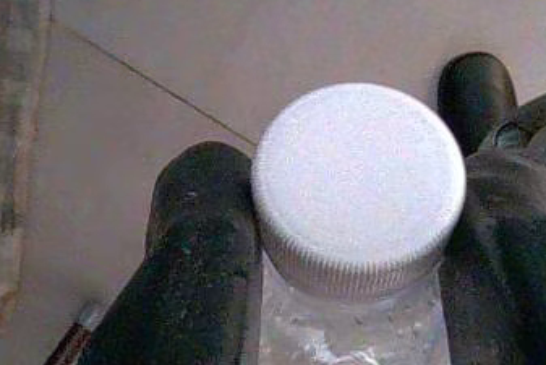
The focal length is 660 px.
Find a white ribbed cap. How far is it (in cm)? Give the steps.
Location: (357, 169)
Edges: (358, 85), (358, 299)
Size in the image = 299 - 85 = 214 px
True size ~ 2.8 cm
Distance = focal length * true size / size in the image = 660 * 2.8 / 214 = 8.6 cm
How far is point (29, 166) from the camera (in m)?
0.696
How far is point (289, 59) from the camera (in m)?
0.649
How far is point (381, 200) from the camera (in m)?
0.082
